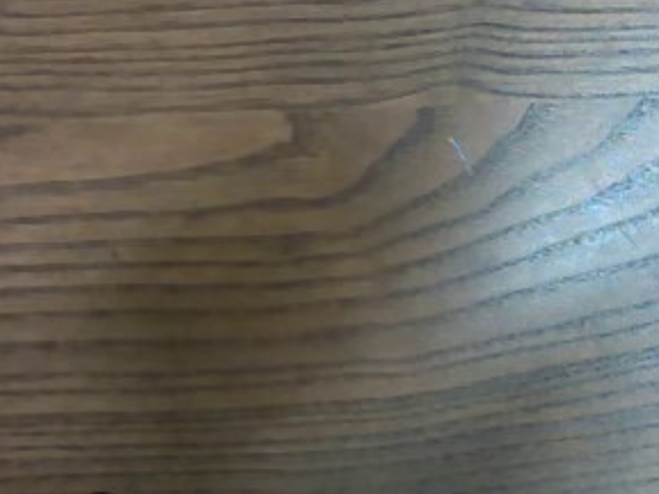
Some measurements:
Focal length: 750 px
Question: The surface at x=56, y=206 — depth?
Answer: Roughly 227 mm from the viewpoint.

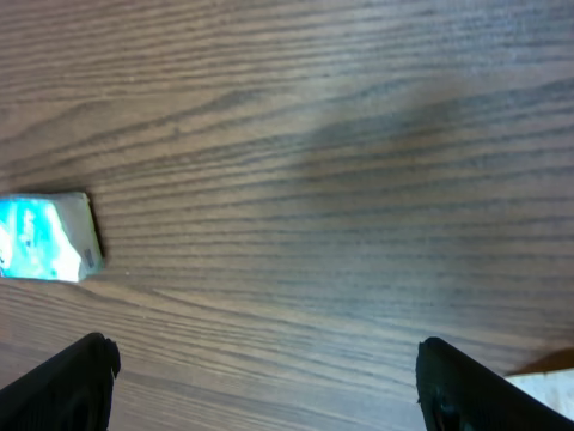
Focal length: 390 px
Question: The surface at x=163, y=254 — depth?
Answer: Roughly 240 mm from the viewpoint.

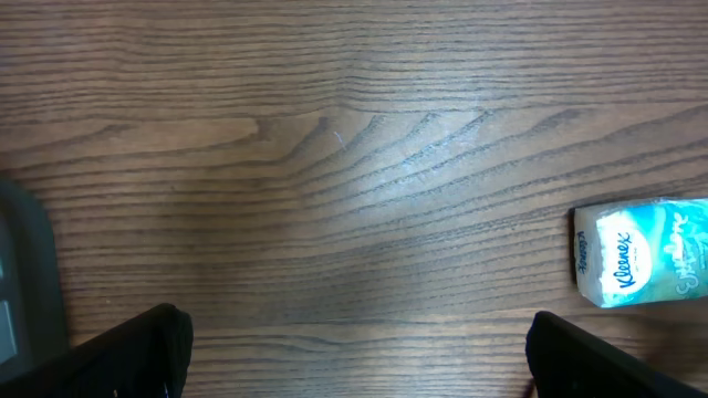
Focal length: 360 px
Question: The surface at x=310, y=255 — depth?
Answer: Roughly 211 mm from the viewpoint.

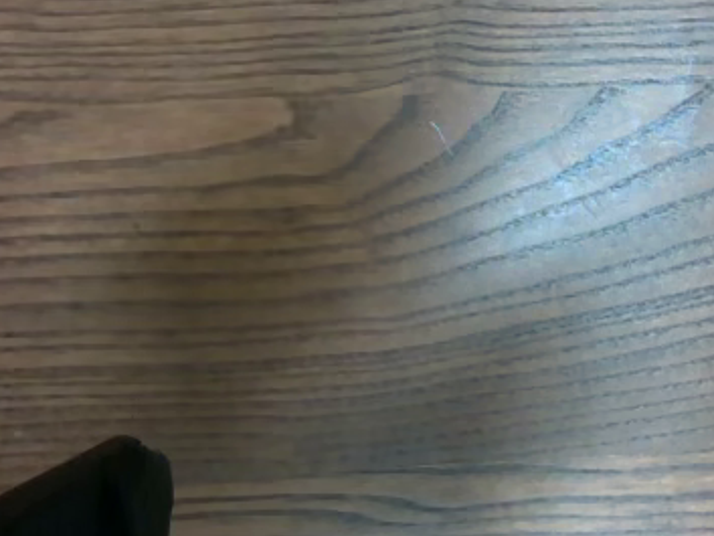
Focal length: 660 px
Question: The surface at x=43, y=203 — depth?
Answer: Roughly 225 mm from the viewpoint.

